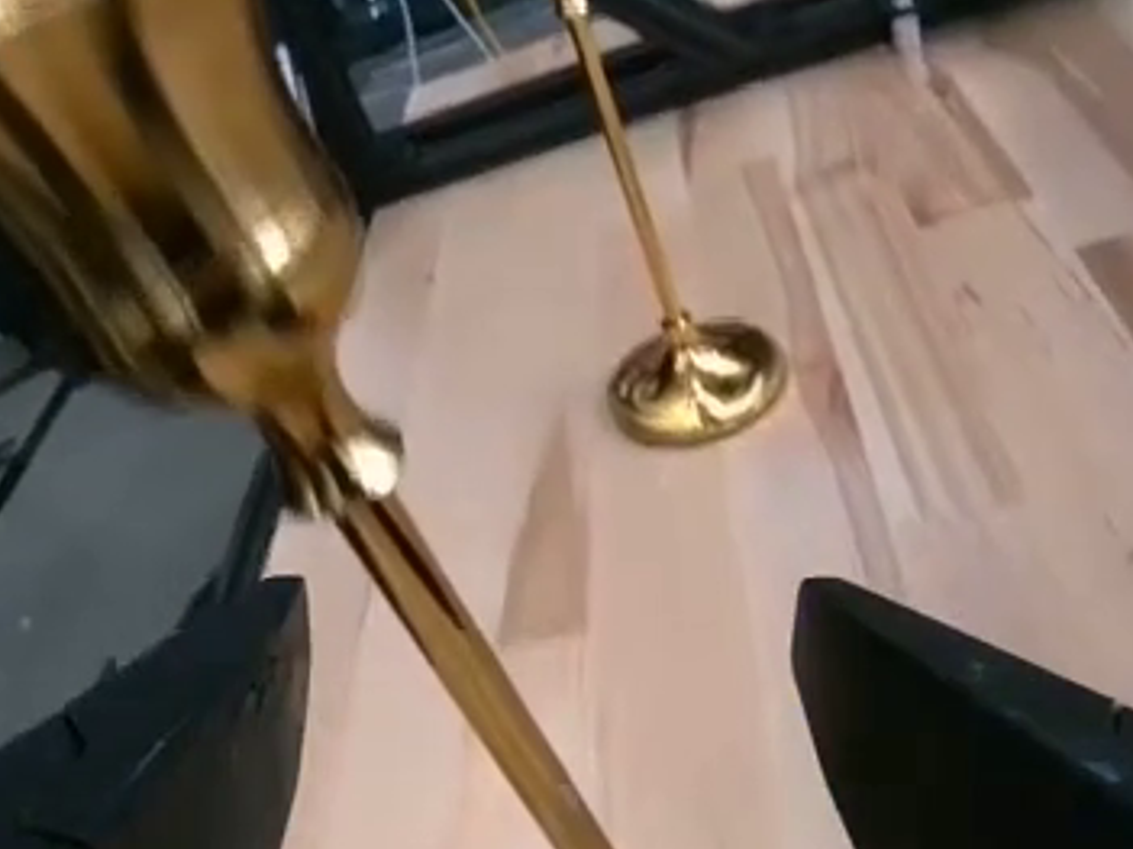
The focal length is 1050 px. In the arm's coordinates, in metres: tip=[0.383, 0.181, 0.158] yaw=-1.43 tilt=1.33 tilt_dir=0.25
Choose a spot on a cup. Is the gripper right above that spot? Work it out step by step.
Cup: at (108, 79)
Going straight down, the gripper lands at: (573, 612)
Offset right in the image ≈ -0.008 m
Offset up in the image ≈ -0.009 m, after correcting for the viewing angle (in raw pixels, the point is above the landing spot)
Image right, in the arm's axes = (cos(yaw), sin(yaw)) = (cos(-1.43), sin(-1.43)) = (0.140, -0.990)
Image up, in the arm's axes = (-sin(yaw), cos(yaw)) = (0.990, 0.140)
Move = offset right · image right + offset up · image up = -0.008 · (0.140, -0.990) + (-0.009) · (0.990, 0.140) = (-0.010, 0.007) m
Target = tip + move = (0.383, 0.181) + (-0.010, 0.007) = (0.373, 0.188) m
Distance to move = √((-0.010)² + 0.007²) = 0.012 m
Lined up (within 0.02 m)? 0.012 < 0.02, so yes
